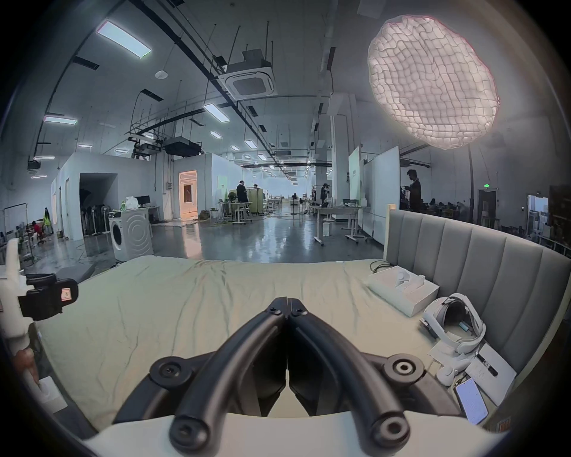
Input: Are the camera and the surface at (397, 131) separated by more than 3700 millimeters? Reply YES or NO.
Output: YES.
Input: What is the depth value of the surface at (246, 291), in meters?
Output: 0.736
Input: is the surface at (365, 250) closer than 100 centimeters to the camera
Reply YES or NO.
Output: NO.
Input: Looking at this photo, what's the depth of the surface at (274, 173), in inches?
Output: 275.8
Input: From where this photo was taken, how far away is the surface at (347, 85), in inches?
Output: 166.0
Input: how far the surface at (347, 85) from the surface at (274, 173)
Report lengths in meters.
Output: 4.611
